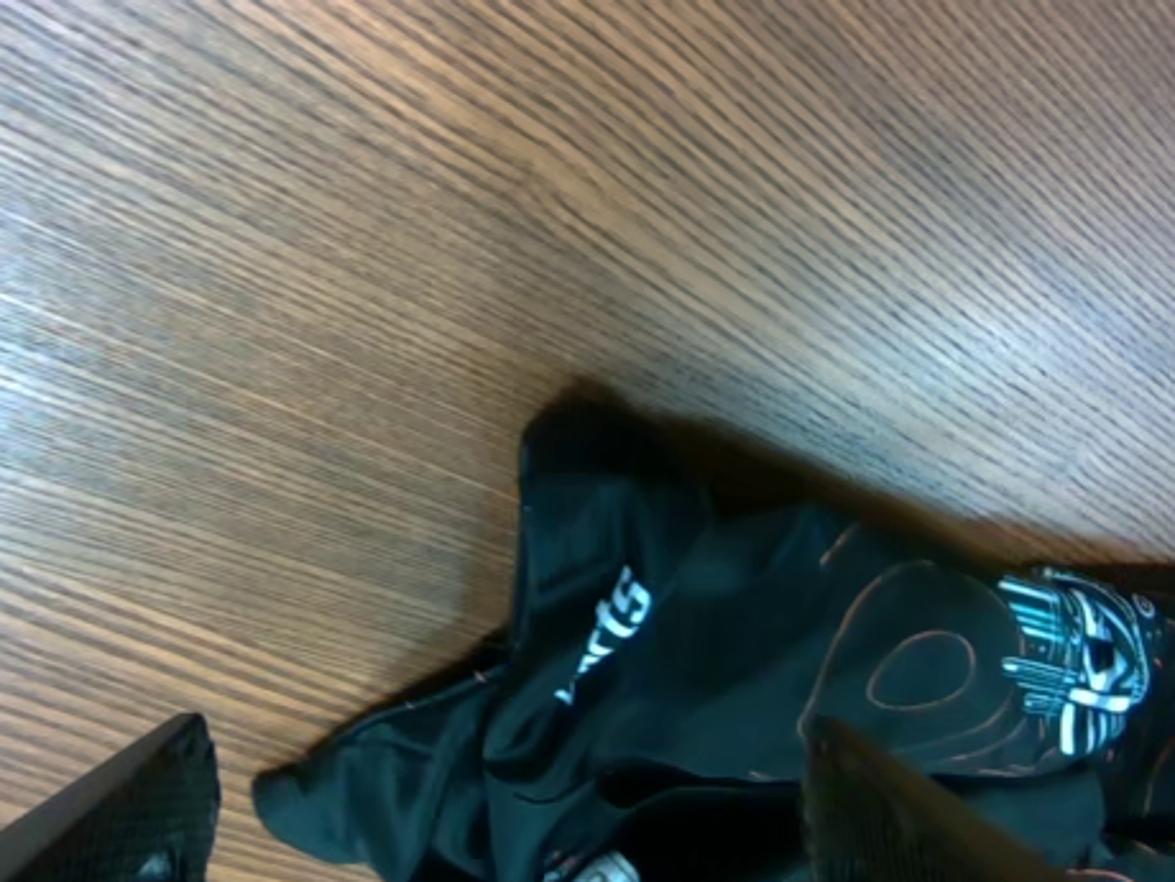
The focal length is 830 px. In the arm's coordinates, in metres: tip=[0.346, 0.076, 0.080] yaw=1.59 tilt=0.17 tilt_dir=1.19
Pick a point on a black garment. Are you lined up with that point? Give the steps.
Black garment: at (708, 625)
Going straight down, the gripper lands at: (442, 403)
Gap right in the picture ~ 0.056 m
Gap up in the picture ~ -0.045 m
Picture right, in the arm's axes = (cos(yaw), sin(yaw)) = (cos(1.59), sin(1.59)) = (-0.019, 1.000)
Picture up, in the arm's axes = (-sin(yaw), cos(yaw)) = (-1.000, -0.019)
Move = gap right * picture right + gap up * picture up = 0.056 * (-0.019, 1.000) + (-0.045) * (-1.000, -0.019) = (0.044, 0.057) m
New position = tip + move = (0.346, 0.076) + (0.044, 0.057) = (0.390, 0.133) m
Length of the move = sqrt(0.044**2 + 0.057**2) = 0.072 m
Lined up (within 0.02 m)? 0.072 >= 0.02, so no
